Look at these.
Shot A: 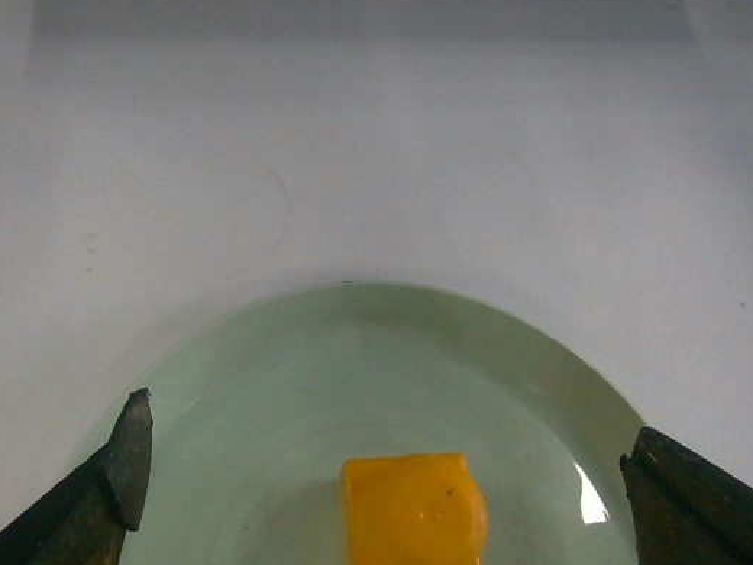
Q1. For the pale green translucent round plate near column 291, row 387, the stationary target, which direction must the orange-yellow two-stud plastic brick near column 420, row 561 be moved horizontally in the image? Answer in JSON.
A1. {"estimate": "left"}

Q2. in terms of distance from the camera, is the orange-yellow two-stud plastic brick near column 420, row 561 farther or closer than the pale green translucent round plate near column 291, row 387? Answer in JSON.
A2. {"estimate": "closer"}

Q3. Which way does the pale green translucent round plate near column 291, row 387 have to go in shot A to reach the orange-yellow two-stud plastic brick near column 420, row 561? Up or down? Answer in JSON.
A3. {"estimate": "down"}

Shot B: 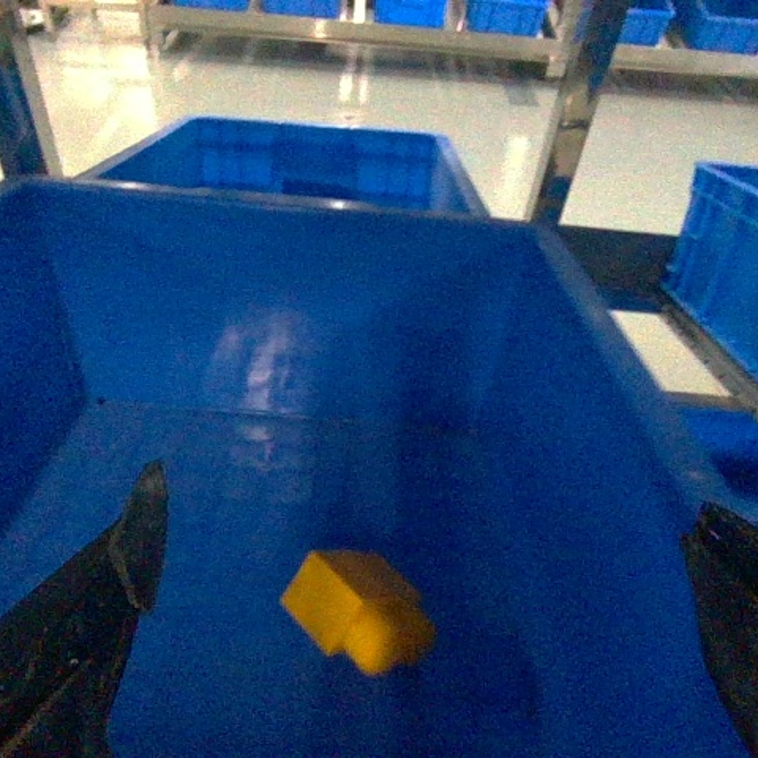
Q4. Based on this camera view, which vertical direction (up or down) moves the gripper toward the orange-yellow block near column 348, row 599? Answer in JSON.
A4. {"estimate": "down"}

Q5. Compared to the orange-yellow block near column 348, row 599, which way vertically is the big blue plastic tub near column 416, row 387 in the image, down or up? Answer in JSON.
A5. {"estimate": "up"}

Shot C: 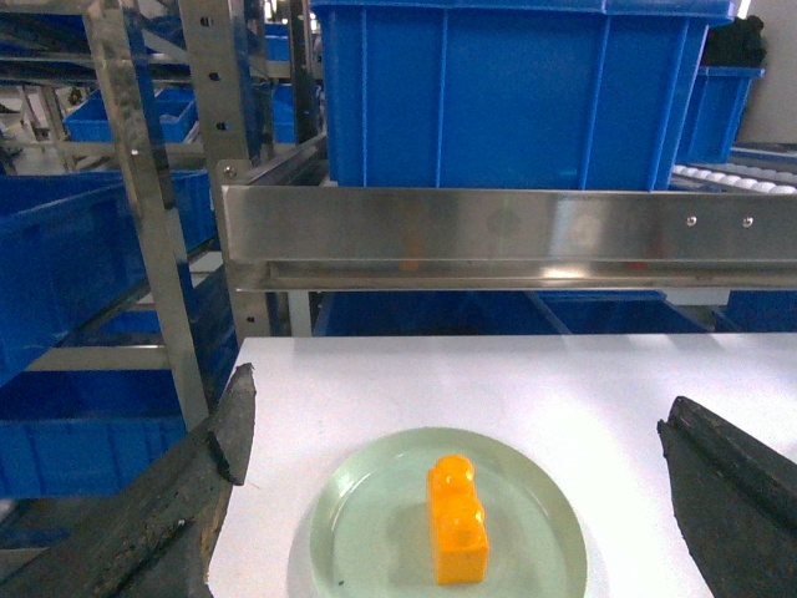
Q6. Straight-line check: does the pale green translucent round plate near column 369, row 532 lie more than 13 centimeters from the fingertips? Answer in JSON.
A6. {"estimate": true}

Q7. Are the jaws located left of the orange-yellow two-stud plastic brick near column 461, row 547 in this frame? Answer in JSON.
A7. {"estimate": true}

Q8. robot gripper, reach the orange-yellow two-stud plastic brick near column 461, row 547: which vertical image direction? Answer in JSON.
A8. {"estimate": "down"}

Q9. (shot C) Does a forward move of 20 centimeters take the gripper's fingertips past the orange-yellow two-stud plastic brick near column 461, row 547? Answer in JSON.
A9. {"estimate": true}

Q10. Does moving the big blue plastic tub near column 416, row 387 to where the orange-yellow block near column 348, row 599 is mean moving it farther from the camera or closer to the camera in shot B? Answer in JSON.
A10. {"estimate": "closer"}

